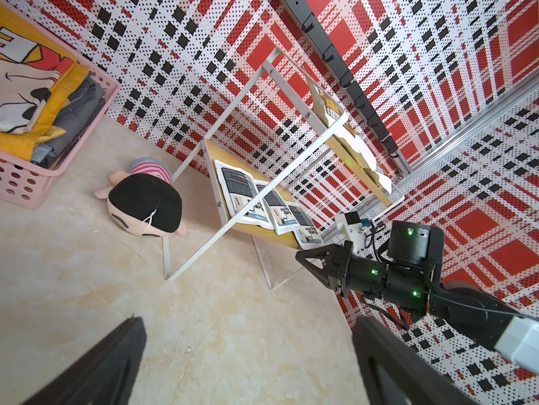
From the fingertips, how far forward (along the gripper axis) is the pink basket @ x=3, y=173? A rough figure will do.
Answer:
roughly 19 centimetres
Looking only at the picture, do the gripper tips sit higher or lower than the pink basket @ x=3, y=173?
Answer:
lower
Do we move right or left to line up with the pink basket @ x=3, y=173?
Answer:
left
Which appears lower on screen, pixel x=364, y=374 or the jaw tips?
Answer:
pixel x=364, y=374
